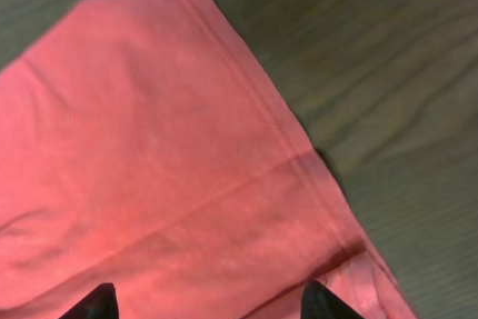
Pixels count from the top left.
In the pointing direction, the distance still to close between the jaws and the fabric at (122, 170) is 17.3 cm.
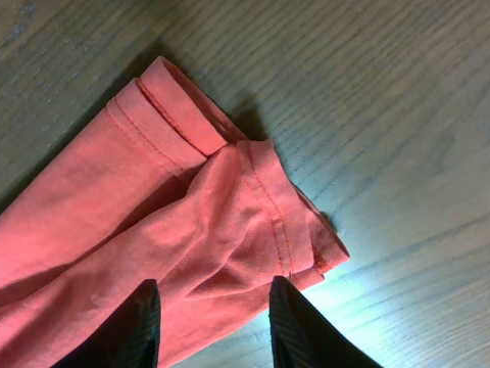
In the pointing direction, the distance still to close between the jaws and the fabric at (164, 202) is 8.7 cm.
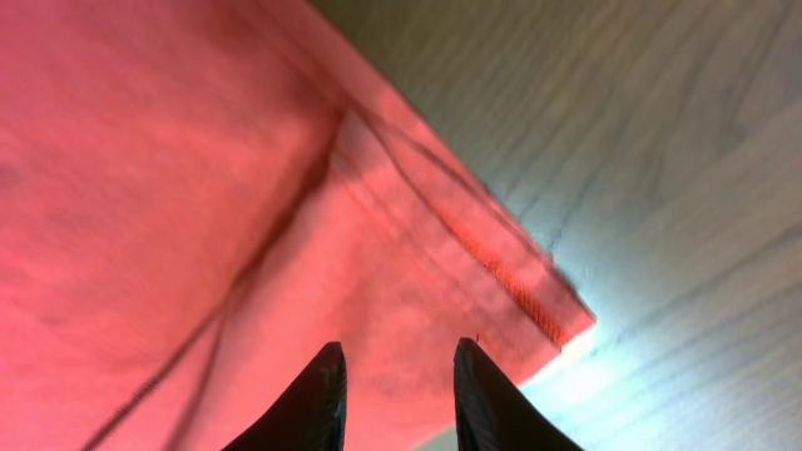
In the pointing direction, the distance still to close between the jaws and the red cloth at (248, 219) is 7.3 cm.
